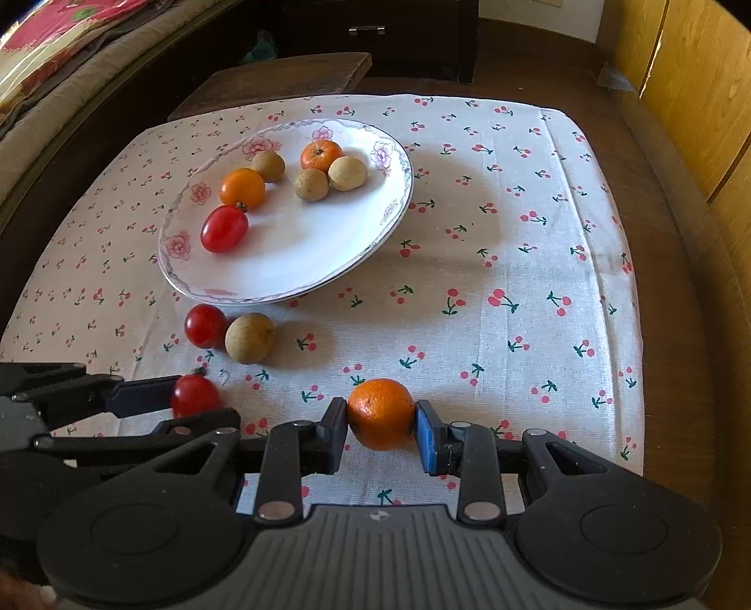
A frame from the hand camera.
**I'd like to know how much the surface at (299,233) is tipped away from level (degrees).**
1°

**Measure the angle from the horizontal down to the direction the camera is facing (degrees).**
60°

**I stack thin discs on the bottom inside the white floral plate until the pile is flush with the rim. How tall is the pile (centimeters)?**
3.1 cm

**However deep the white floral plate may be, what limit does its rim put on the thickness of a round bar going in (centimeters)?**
16.8 cm

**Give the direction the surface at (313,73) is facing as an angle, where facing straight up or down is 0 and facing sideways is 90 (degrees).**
1°

